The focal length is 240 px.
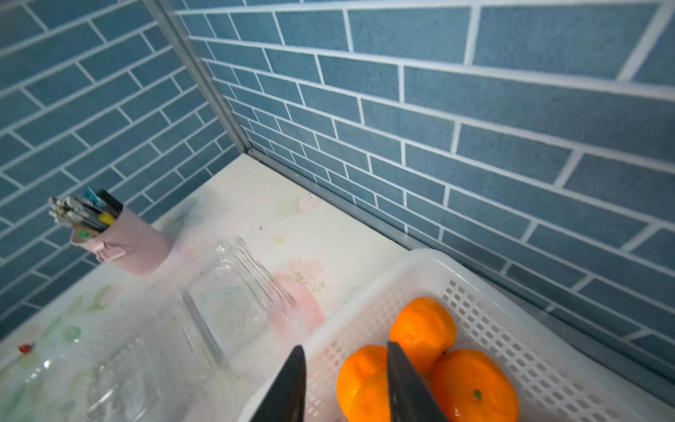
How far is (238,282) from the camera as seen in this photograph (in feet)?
1.438

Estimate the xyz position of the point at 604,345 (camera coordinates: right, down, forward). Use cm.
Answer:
(31.7, 14.3, 28.3)

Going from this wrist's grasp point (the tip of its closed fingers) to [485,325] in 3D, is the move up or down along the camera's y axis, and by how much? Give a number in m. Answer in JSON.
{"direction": "down", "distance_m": 0.053}

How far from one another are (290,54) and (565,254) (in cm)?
38.5

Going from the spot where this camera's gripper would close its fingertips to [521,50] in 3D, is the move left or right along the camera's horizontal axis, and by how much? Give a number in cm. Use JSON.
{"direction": "right", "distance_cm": 11.9}

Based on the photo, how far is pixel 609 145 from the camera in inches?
6.21

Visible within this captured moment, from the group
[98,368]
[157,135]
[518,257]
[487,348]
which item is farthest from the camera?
[157,135]

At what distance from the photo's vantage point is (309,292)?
0.397m

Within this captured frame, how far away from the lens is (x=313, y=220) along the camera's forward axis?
19.22 inches

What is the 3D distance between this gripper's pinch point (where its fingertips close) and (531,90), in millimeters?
203

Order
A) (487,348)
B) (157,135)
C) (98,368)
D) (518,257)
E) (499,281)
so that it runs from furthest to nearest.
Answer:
(157,135)
(98,368)
(499,281)
(518,257)
(487,348)

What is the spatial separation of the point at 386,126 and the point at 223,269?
388mm

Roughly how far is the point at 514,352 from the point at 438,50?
0.867ft

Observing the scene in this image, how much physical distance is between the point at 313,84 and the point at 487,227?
28.6cm

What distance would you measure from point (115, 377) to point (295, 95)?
51.0 centimetres

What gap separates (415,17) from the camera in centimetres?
18.6

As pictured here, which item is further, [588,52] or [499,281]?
[499,281]

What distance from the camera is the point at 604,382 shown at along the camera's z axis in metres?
0.180

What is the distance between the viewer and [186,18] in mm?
458

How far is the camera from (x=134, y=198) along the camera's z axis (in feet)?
1.905

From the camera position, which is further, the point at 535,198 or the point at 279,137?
the point at 279,137

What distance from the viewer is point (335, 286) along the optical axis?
394 millimetres

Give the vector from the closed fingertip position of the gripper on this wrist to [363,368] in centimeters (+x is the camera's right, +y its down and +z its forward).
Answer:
(2.3, 9.4, 14.8)

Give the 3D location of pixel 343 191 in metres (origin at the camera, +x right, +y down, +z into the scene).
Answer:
(0.008, -0.050, 0.504)

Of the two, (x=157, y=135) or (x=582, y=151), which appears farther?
(x=157, y=135)

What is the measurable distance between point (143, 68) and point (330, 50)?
0.476 m

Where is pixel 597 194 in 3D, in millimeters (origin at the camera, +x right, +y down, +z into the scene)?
(199, -17, 182)
